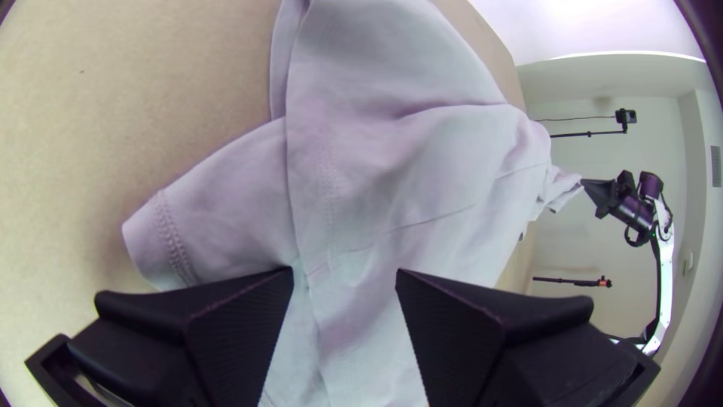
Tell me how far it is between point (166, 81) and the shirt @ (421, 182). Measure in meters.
0.131 metres
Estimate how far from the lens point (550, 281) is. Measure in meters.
1.369 metres
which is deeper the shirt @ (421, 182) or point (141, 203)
the shirt @ (421, 182)
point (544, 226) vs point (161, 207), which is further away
point (544, 226)
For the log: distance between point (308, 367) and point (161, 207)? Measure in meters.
0.103 metres
